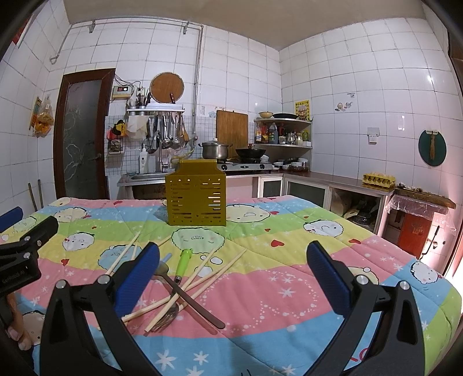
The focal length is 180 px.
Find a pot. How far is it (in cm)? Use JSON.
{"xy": [214, 149], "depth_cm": 155.6}
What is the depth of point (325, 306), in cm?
16.2
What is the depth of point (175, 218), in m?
0.435
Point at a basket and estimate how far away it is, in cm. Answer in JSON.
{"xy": [195, 189], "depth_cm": 42.7}
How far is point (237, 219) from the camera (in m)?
0.473
